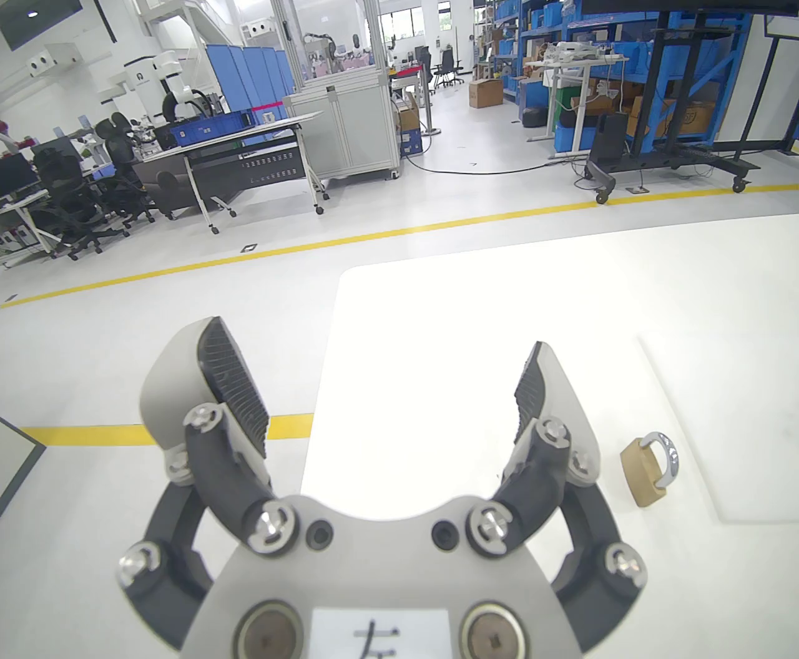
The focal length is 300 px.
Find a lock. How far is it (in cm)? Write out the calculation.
Position in the image: (646, 472)
Edge pixels: (640, 437), (663, 496)
Span in the image = √((663 - 640)² + (496 - 437)²) = 63 px
Real span ≈ 4.4 cm
Depth = focal length · real span / span in the image = 300 · 4.4 / 63 = 21.0 cm
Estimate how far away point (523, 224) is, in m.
1.923
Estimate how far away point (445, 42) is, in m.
6.042
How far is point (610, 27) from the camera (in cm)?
297.0
